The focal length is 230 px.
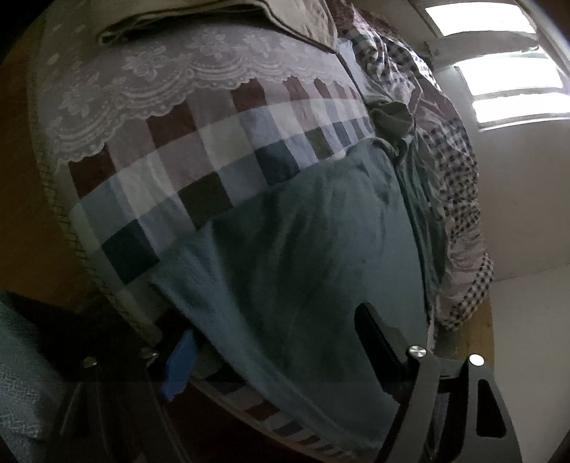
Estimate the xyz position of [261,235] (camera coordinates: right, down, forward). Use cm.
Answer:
(-1.3, 0.2, 12.2)

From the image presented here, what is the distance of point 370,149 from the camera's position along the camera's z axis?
0.782 ft

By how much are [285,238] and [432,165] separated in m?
0.734

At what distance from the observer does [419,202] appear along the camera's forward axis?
0.510 m

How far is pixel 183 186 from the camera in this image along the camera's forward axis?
0.334 ft

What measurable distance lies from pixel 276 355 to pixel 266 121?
146 mm

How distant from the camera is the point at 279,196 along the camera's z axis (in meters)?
0.128

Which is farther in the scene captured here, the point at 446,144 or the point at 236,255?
the point at 446,144

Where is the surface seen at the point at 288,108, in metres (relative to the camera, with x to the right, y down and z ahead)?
(0.003, -0.086, 0.140)

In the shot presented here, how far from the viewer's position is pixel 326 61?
199 millimetres

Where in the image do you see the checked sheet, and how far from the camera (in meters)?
(221, 165), 0.112 meters

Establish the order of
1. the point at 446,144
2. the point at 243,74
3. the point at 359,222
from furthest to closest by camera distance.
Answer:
the point at 446,144, the point at 359,222, the point at 243,74

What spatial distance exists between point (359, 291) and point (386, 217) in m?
0.107

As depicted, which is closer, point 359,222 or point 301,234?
point 301,234

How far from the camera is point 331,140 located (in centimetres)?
17.2

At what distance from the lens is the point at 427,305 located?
48.1 centimetres

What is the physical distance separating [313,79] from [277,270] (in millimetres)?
169

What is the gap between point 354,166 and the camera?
19.0 cm
